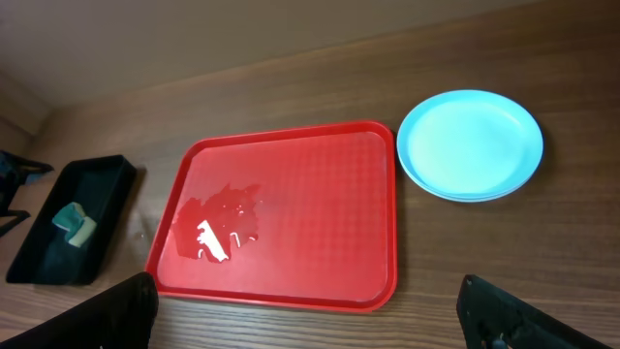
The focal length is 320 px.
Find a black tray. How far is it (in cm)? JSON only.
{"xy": [95, 179], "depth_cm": 70.0}
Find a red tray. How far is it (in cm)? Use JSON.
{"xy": [276, 236], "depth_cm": 49.0}
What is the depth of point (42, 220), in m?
0.65
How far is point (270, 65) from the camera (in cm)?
71.3
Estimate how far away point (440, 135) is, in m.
0.48
